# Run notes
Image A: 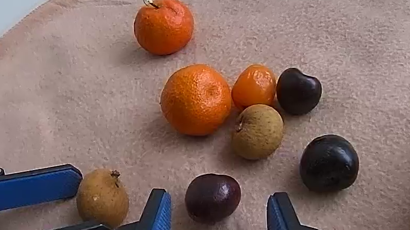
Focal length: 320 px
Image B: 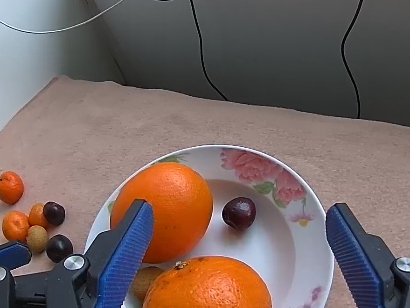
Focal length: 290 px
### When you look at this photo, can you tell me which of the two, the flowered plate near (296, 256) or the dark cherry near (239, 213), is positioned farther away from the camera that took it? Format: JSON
{"value": "dark cherry"}

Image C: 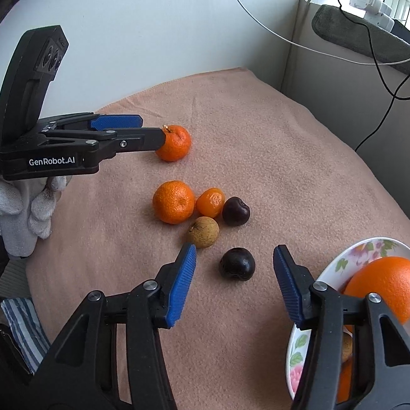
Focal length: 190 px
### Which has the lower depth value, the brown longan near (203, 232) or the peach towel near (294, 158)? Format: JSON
{"value": "brown longan"}

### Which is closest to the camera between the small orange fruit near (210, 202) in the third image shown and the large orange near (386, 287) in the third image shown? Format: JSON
{"value": "large orange"}

